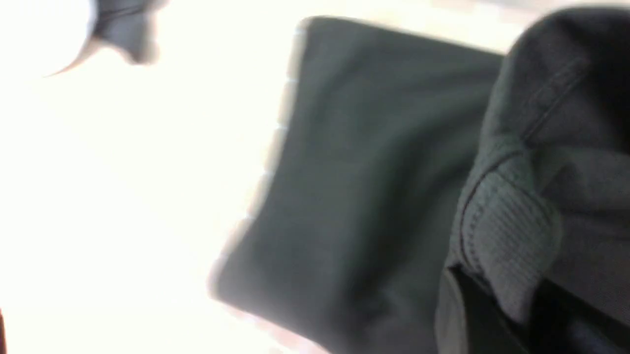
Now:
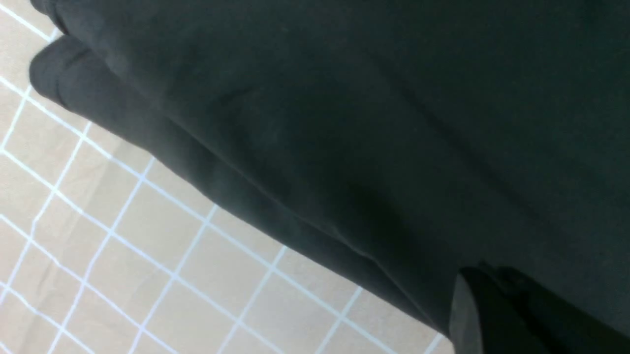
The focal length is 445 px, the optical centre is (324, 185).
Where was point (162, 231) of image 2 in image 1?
out of view
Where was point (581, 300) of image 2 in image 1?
out of view
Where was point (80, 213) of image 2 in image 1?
out of view
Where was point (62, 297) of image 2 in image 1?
out of view
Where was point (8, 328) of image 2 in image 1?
out of view
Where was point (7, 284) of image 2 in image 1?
out of view
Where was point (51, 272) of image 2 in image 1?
out of view
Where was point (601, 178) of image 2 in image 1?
out of view
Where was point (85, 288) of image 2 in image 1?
out of view
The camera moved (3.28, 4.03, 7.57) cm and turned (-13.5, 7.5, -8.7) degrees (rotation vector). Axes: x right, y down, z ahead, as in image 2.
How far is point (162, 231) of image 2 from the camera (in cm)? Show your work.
Match in image 1: out of view, so can't triangulate
Estimated depth ≈ 27.3 cm
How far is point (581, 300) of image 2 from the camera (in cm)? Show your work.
Match in image 1: out of view, so can't triangulate
Estimated depth ≈ 21.3 cm
